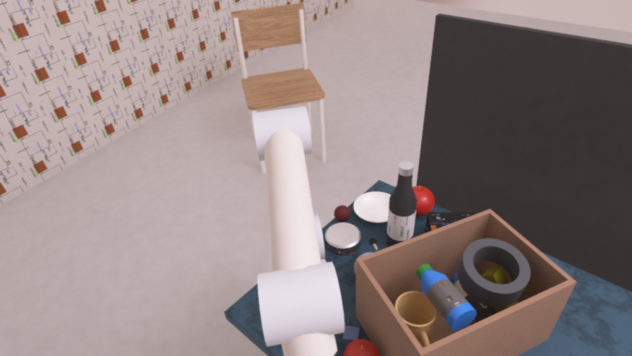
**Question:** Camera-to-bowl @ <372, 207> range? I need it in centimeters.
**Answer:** 109.2 cm.

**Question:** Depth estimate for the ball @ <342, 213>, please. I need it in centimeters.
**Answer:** 103.3 cm.

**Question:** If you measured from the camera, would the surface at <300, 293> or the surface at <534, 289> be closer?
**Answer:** The surface at <300, 293>.

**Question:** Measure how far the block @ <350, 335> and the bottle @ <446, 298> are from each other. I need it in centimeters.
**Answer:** 20.2 cm.

